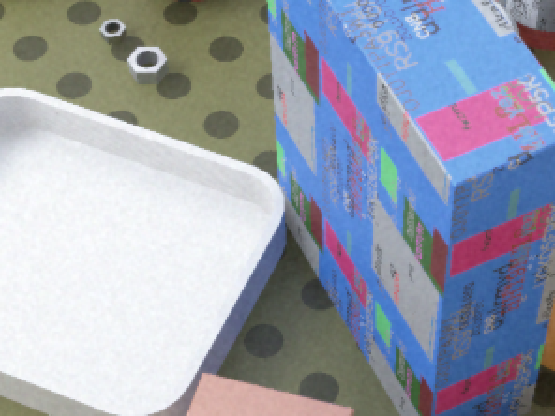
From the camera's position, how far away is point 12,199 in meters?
0.783

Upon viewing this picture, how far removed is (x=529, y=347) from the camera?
0.641 m

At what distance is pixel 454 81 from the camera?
0.540 meters

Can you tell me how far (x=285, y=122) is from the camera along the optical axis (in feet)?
2.273
